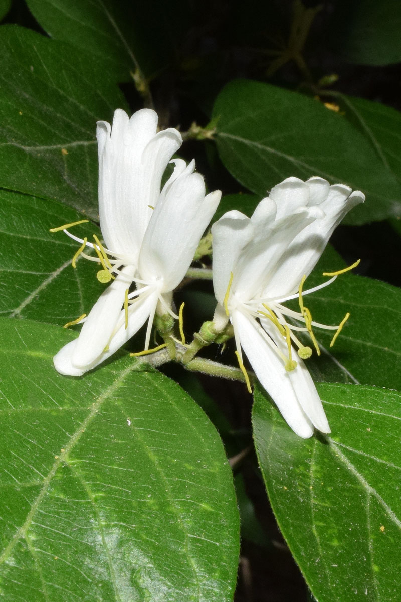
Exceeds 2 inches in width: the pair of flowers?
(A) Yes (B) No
B
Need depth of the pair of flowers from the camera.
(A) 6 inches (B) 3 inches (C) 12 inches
B
